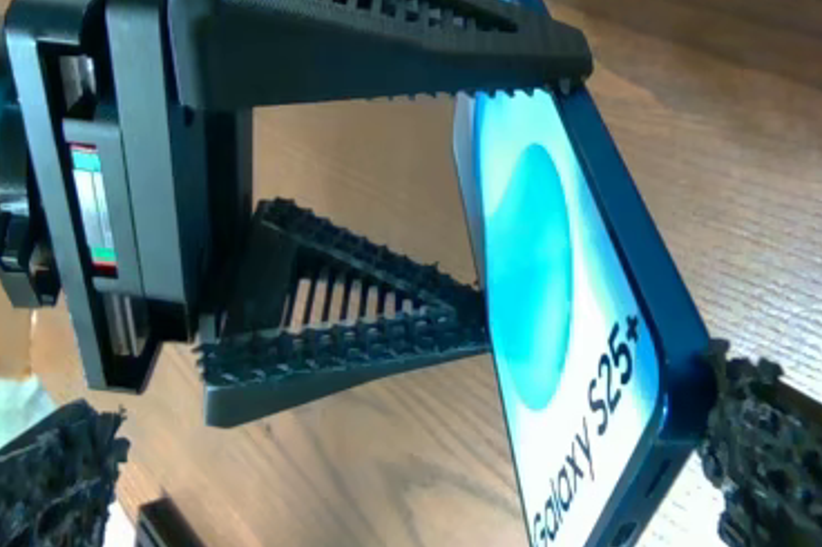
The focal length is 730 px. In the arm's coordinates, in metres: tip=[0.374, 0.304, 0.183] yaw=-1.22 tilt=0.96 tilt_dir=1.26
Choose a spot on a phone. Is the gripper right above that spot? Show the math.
Phone: pixel (593, 315)
Where the gripper would land: (578, 401)
Gap right in the image ≈ 0.005 m
Gap up in the image ≈ 0.015 m
Image right, in the arm's axes = (cos(yaw), sin(yaw)) = (cos(-1.22), sin(-1.22)) = (0.344, -0.939)
Image up, in the arm's axes = (-sin(yaw), cos(yaw)) = (0.939, 0.344)
Move = gap right * image right + gap up * image up = 0.005 * (0.344, -0.939) + 0.015 * (0.939, 0.344) = (0.016, 0.000) m
Target = tip + move = (0.374, 0.304) + (0.016, 0.000) = (0.390, 0.304) m
Distance to move = sqrt(0.016^2 + 0.000^2) = 0.016 m
Lined up (within 0.02 m)? 0.016 < 0.02, so yes
